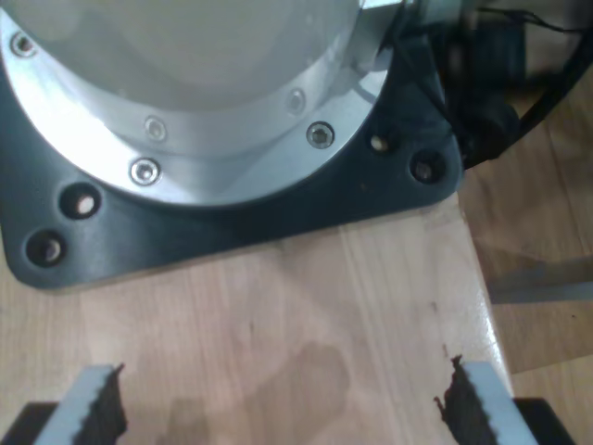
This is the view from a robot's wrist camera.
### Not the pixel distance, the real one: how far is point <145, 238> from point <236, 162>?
3.8 cm

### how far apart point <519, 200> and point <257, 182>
84.9 cm

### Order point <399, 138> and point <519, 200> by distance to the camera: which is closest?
Point <399, 138>

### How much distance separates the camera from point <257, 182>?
17.2 cm

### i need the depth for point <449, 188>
18.8 cm

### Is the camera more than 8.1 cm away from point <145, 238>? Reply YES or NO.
YES

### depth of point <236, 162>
17.2 cm

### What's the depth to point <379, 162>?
18.7 cm

